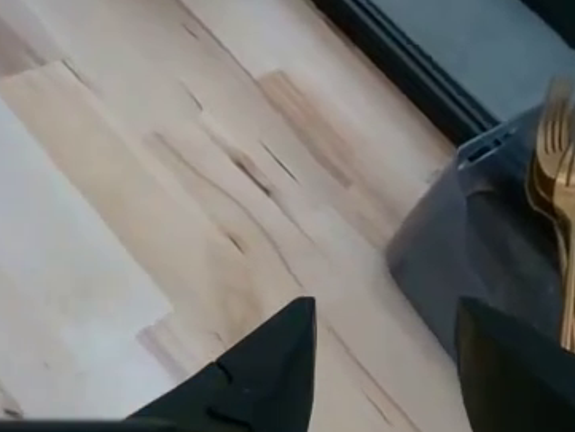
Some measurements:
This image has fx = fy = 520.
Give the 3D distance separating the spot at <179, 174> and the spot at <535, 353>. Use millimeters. 229 millimetres
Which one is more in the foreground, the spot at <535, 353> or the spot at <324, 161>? The spot at <535, 353>
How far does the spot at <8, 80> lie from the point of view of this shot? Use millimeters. 277 millimetres
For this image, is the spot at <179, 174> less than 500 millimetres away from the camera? Yes
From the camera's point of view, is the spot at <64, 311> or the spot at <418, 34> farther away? The spot at <418, 34>
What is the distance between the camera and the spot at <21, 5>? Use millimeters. 305 millimetres
